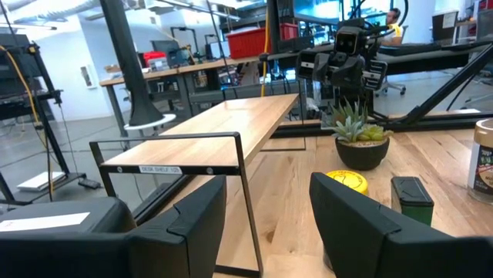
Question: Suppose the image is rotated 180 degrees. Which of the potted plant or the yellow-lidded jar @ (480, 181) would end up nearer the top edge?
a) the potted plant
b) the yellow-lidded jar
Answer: b) the yellow-lidded jar

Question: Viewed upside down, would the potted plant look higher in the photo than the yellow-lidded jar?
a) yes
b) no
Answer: b) no

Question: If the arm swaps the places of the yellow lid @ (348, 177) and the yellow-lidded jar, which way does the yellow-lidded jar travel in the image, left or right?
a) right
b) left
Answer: b) left

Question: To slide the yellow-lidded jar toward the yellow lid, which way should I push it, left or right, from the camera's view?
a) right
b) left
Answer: b) left

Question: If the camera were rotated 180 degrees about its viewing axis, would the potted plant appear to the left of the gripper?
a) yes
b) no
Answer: a) yes

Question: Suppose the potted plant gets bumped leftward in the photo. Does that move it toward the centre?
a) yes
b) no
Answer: a) yes

